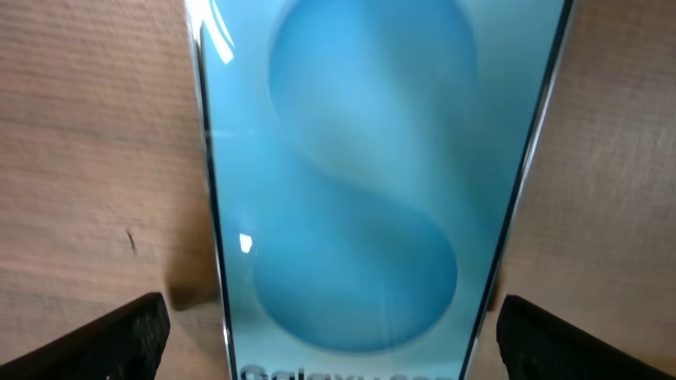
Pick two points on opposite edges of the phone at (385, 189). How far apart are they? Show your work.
True span ≈ 7.9 cm
Edges: (208, 189), (520, 189)
Span in the image = 520 - 208 = 312 px
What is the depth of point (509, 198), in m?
0.088
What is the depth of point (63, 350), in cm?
6.0
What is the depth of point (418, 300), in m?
0.097
